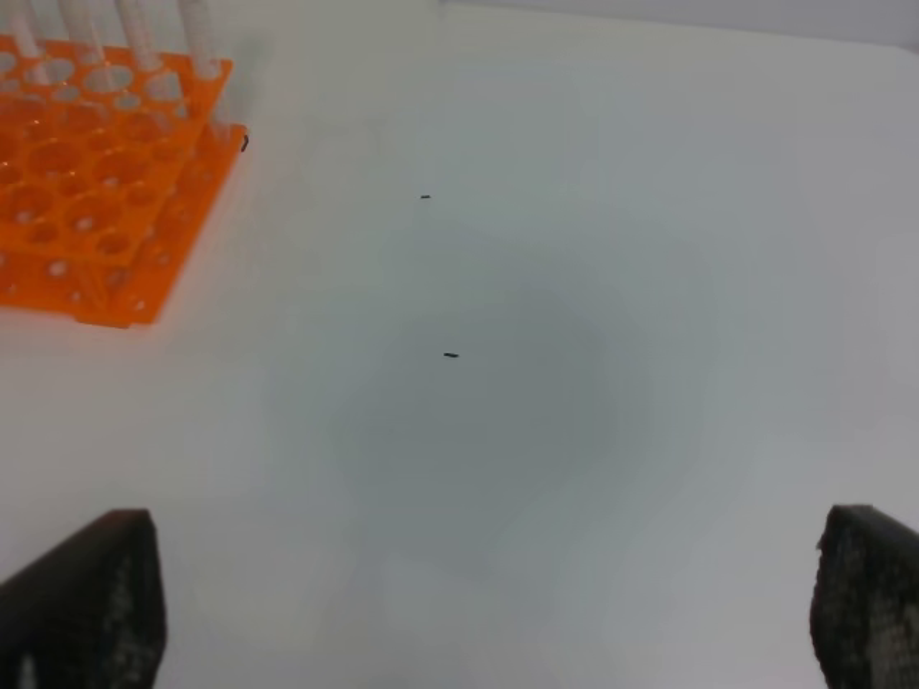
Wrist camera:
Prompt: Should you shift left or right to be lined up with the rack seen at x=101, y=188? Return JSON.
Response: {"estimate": "left"}

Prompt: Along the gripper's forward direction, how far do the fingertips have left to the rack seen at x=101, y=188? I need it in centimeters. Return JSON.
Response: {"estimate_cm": 33.6}

